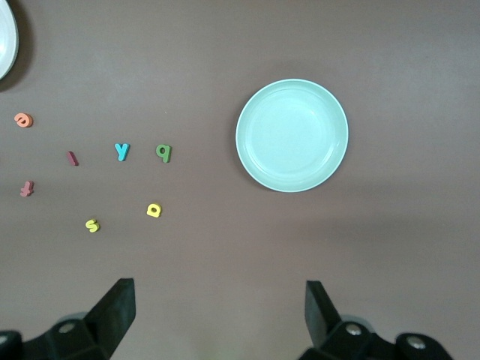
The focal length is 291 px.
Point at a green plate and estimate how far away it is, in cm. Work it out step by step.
Position in the image: (292, 135)
Opposite edges: (235, 135), (348, 135)
Size in the image = 348 - 235 = 113 px
Actual size ≈ 19.8 cm
Depth = focal length × actual size / size in the image = 291 × 19.8 / 113 = 51.0 cm
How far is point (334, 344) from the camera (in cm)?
9.7
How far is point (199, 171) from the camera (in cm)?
55.4
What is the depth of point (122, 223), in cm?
57.9
